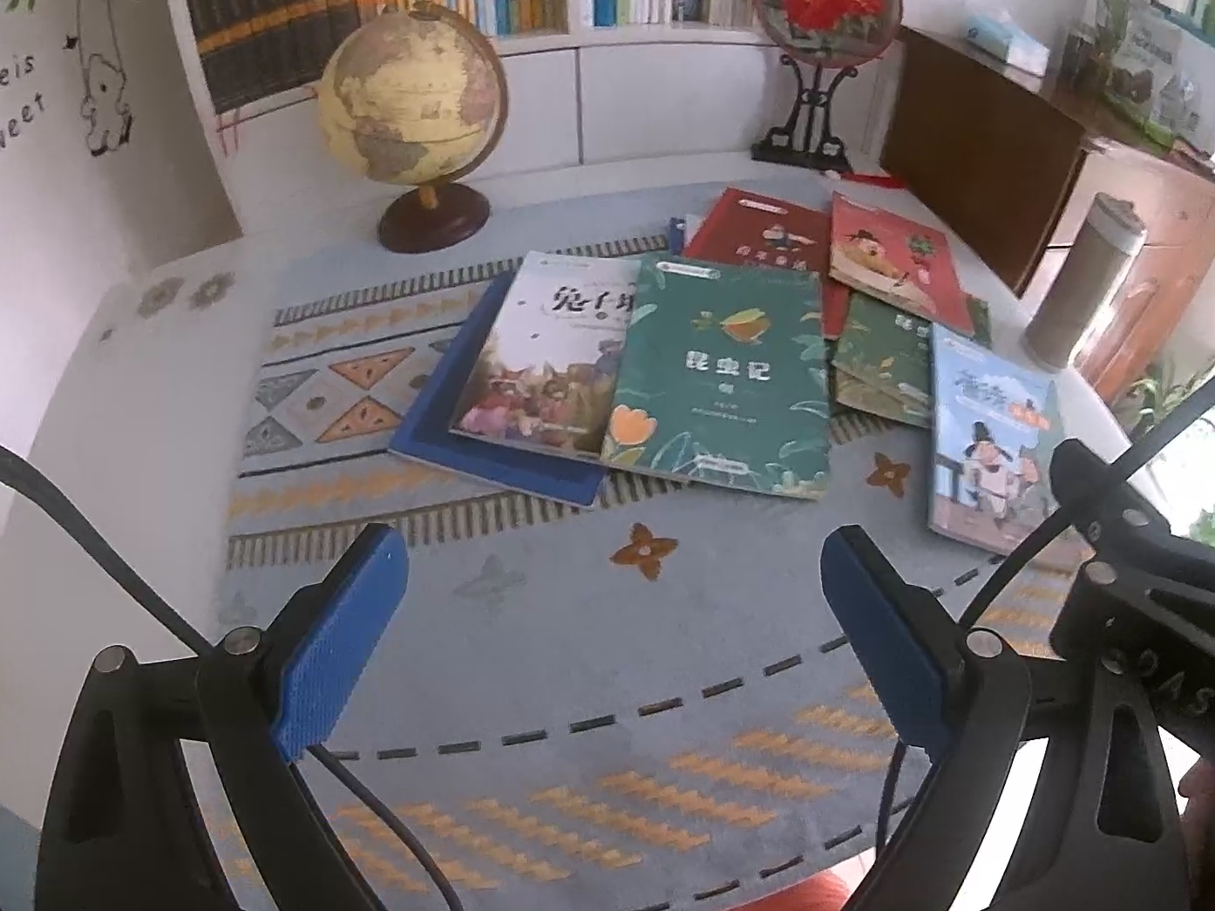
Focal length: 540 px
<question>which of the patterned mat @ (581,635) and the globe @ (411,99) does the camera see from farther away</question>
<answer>the globe</answer>
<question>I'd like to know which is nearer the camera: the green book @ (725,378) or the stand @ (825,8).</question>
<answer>the green book</answer>
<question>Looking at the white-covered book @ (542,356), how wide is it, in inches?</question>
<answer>~4.5 inches</answer>
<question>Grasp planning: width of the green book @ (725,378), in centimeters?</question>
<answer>~16.8 centimeters</answer>
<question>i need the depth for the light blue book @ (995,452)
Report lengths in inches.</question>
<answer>~14.3 inches</answer>
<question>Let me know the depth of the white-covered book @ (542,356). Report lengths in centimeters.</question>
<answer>~44.0 centimeters</answer>
